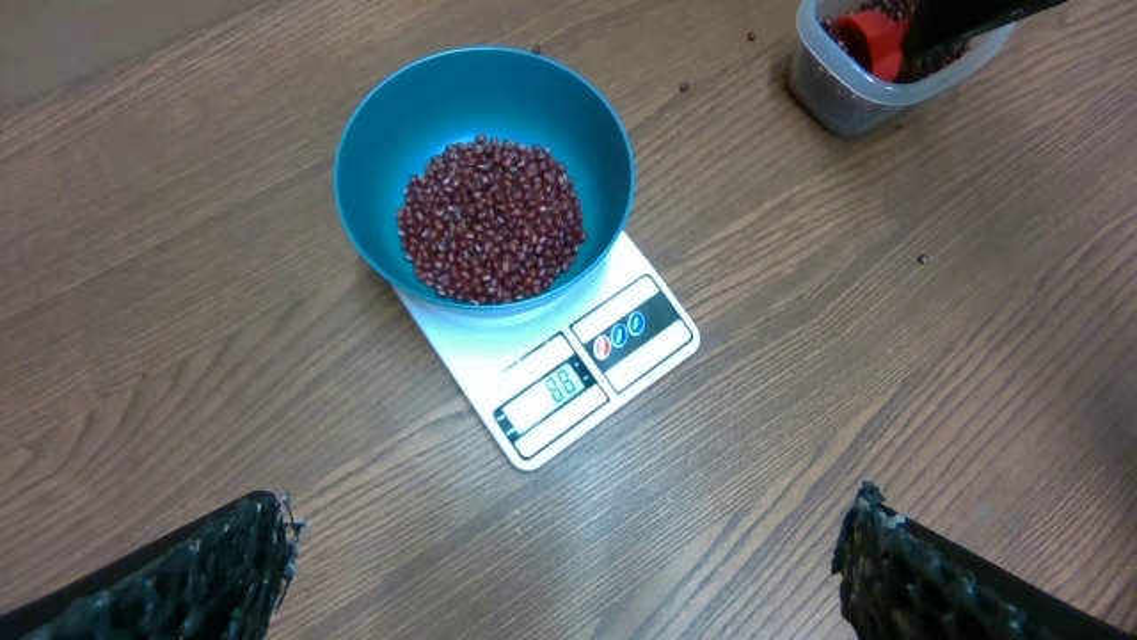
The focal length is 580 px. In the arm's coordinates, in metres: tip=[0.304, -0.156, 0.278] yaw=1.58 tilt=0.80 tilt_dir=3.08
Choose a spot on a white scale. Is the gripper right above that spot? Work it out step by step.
White scale: at (551, 365)
Spot straight below the gripper: (537, 526)
Offset right in the image ≈ 0.007 m
Offset up in the image ≈ 0.099 m
Image right, in the arm's axes = (cos(yaw), sin(yaw)) = (cos(1.58), sin(1.58)) = (-0.009, 1.000)
Image up, in the arm's axes = (-sin(yaw), cos(yaw)) = (-1.000, -0.009)
Move = offset right × image right + offset up × image up = 0.007 × (-0.009, 1.000) + 0.099 × (-1.000, -0.009) = (-0.099, 0.006) m
Target = tip + move = (0.304, -0.156) + (-0.099, 0.006) = (0.205, -0.150) m
Length of the move = √((-0.099)² + 0.006²) = 0.099 m
Lined up (within 0.02 m)? 0.099 ≥ 0.02, so no
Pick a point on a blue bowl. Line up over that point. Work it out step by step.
Blue bowl: at (494, 91)
Spot straight below the gripper: (537, 526)
Offset right in the image ≈ -0.036 m
Offset up in the image ≈ 0.263 m
Image right, in the arm's axes = (cos(yaw), sin(yaw)) = (cos(1.58), sin(1.58)) = (-0.009, 1.000)
Image up, in the arm's axes = (-sin(yaw), cos(yaw)) = (-1.000, -0.009)
Move = offset right × image right + offset up × image up = -0.036 × (-0.009, 1.000) + 0.263 × (-1.000, -0.009) = (-0.263, -0.038) m
Target = tip + move = (0.304, -0.156) + (-0.263, -0.038) = (0.041, -0.194) m
Length of the move = √((-0.263)² + (-0.038)²) = 0.266 m
Lined up before the move (within 0.02 m)? 0.266 ≥ 0.02, so no
